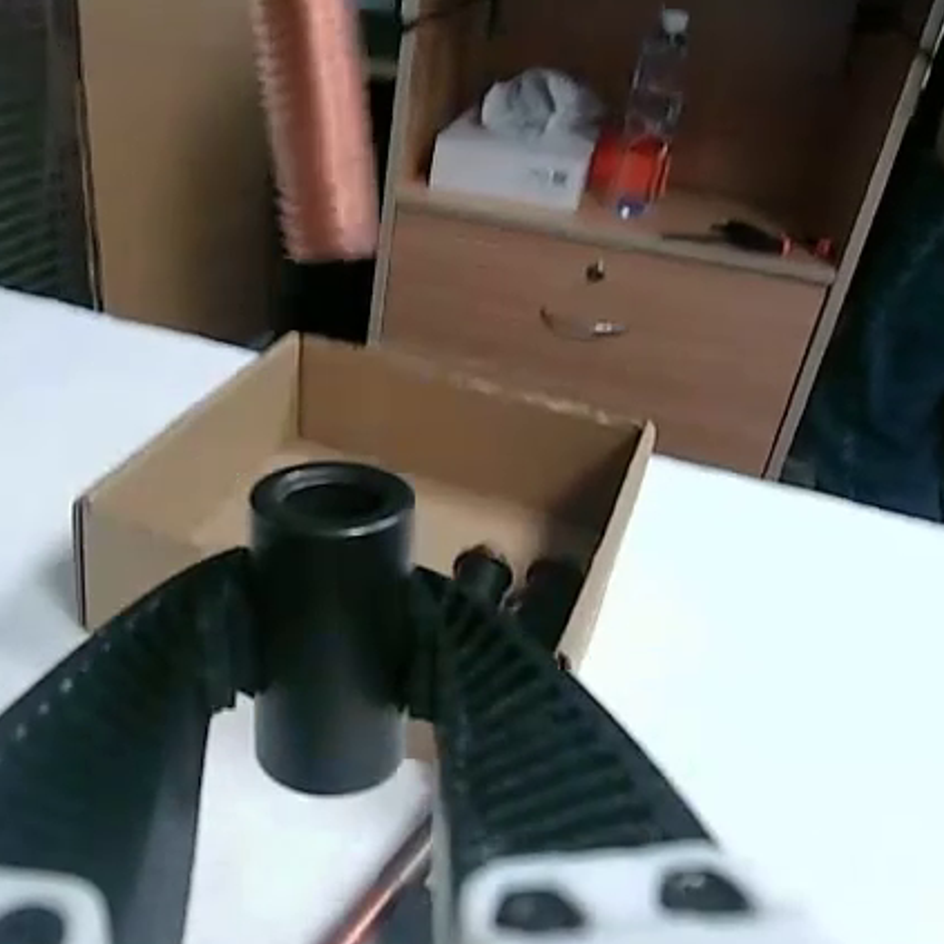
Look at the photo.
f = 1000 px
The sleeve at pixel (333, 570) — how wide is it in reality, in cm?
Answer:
1.7 centimeters
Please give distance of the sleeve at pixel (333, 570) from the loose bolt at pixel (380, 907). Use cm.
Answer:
14.8 centimeters
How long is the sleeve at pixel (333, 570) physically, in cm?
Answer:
4.4 centimeters
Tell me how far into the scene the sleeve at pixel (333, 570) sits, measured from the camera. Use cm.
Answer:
12.1 centimeters
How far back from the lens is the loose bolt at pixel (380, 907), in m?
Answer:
0.236 meters
